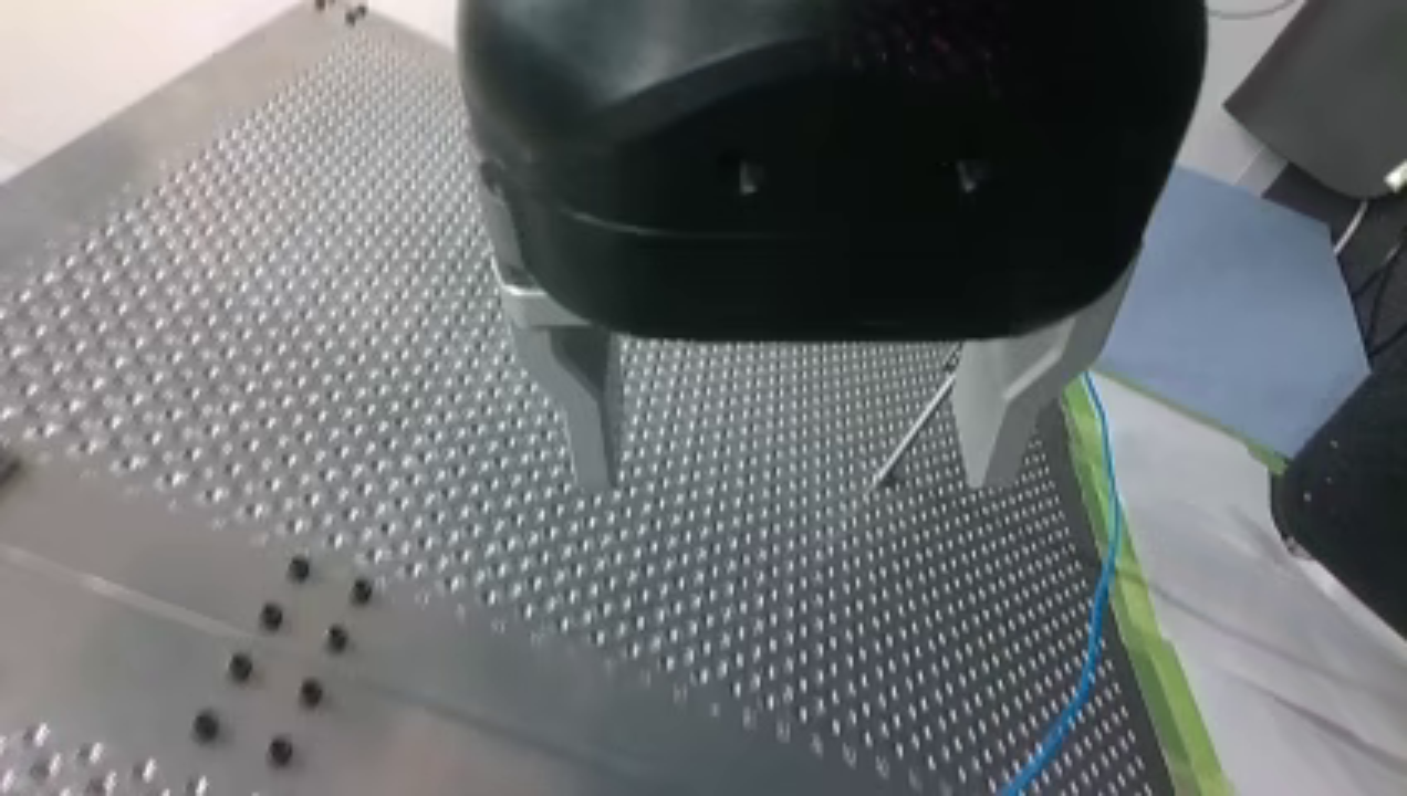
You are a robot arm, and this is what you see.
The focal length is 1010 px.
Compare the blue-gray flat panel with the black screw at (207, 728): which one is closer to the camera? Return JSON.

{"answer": "black screw"}

